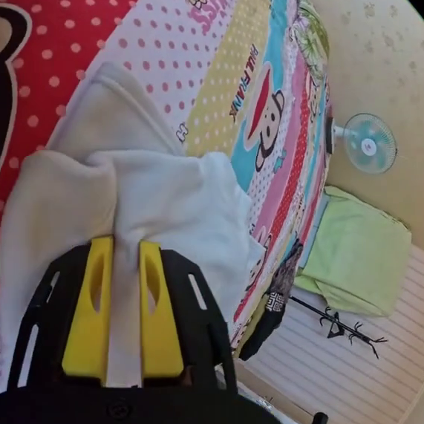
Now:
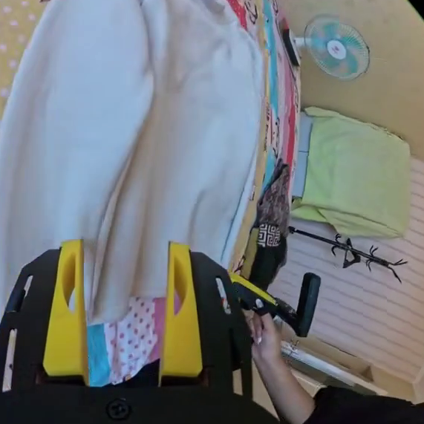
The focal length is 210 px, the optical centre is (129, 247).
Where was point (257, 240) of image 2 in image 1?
[266, 304]
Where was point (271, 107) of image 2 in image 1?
[303, 196]
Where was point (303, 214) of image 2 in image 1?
[301, 284]
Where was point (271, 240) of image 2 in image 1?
[276, 306]
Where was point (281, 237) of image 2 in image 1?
[283, 304]
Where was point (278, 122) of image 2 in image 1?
[304, 208]
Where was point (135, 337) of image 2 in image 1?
hidden
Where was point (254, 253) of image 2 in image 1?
[260, 315]
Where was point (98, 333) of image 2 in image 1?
hidden
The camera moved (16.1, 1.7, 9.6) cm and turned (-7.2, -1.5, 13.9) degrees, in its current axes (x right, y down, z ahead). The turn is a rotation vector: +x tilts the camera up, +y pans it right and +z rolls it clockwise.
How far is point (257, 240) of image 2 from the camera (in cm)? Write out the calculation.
In image 1: (266, 304)
Lens distortion: too large to triangulate
Depth by eye ≈ 57.3 cm
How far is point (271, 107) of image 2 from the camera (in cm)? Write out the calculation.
In image 1: (303, 196)
Lens distortion: too large to triangulate
Depth by eye ≈ 44.9 cm
